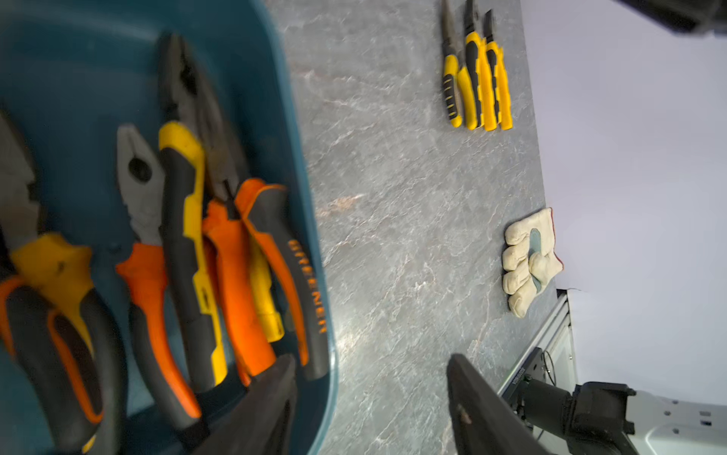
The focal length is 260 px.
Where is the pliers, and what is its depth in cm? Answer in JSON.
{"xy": [198, 136], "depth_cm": 13.6}
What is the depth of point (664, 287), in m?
0.489
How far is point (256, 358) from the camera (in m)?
0.134
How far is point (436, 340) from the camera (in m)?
0.295
